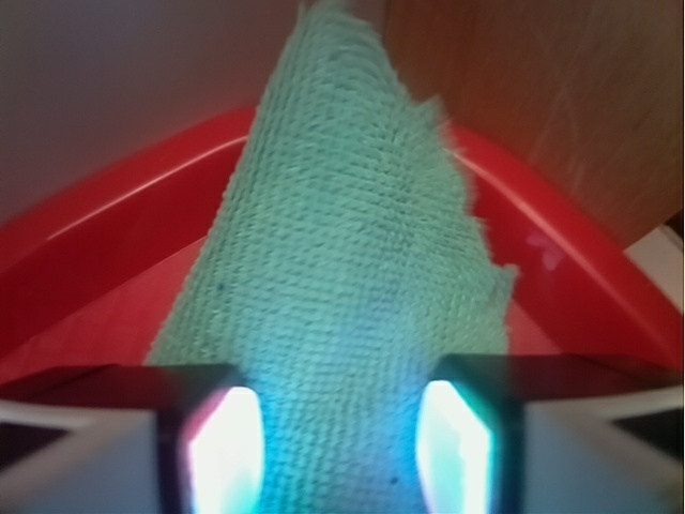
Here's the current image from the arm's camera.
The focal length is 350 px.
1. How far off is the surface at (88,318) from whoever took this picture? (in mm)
80 mm.
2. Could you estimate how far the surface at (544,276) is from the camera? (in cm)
7.3 cm.
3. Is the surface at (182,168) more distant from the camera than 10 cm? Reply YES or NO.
NO.
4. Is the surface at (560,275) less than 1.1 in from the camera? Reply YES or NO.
NO.
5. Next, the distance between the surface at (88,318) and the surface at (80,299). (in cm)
0.5 cm.
